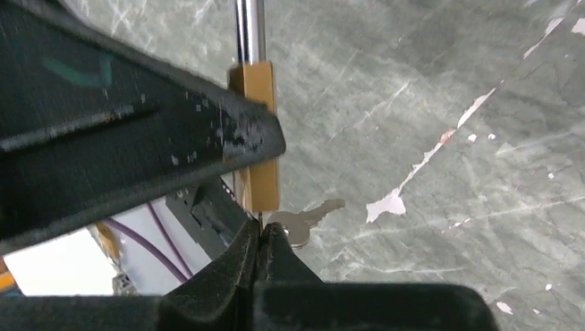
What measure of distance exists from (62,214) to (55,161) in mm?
14

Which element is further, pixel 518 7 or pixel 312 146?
pixel 312 146

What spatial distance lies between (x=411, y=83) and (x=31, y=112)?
0.541 feet

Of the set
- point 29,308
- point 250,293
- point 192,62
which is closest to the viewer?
point 29,308

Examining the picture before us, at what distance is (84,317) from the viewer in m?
0.03

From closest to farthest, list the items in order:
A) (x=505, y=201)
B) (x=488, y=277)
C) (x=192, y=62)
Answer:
1. (x=505, y=201)
2. (x=488, y=277)
3. (x=192, y=62)

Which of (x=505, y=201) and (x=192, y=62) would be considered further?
(x=192, y=62)

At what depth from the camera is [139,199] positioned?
4.04 inches

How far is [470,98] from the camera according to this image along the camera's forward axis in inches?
7.14

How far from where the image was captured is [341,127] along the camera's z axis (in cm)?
24.1

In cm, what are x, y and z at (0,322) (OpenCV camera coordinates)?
(-2.4, 1.3, 3.1)

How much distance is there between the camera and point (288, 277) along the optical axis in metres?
0.09

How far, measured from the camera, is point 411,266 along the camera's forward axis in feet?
0.80

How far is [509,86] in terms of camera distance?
16.9 cm

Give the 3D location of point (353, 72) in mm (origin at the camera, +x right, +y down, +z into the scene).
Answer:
(34, -52, 220)

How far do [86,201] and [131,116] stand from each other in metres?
0.03

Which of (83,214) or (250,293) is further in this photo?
(83,214)

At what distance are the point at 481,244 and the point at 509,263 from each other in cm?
1.5

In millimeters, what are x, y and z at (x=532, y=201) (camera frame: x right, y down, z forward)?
(110, 17, 179)

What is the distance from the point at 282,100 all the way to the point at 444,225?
13.0cm

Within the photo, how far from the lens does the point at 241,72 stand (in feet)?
0.37

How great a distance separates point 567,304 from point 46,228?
0.22m

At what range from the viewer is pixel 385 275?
262 millimetres
